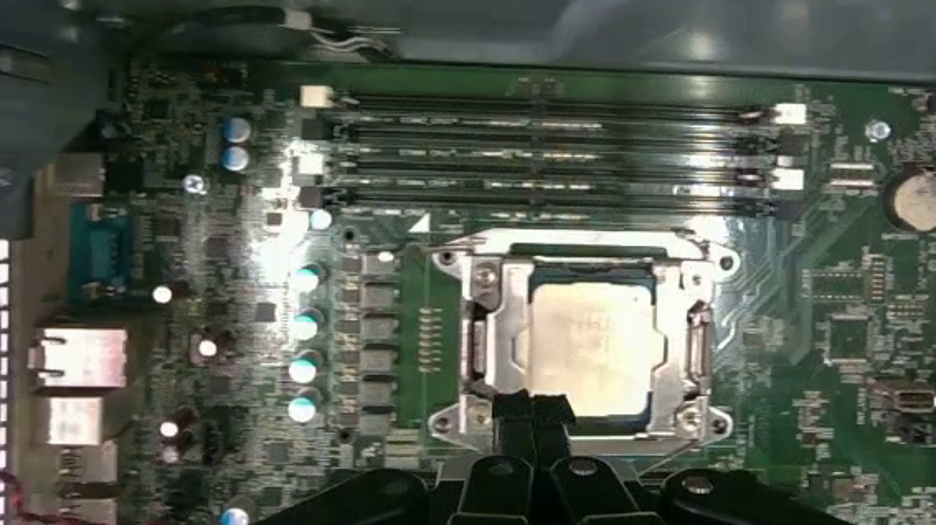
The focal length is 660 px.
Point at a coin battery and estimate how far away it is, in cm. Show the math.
Position in the image: (915, 200)
Opposite edges: (917, 170), (917, 231)
Span in pixels = 231 - 170 = 61 px
Real span ≈ 2.1 cm
Distance from the camera = focal length * real span / span in pixels = 660 * 2.1 / 61 = 22.7 cm
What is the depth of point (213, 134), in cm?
21.4
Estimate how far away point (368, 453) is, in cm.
21.8
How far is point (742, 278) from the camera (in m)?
0.224
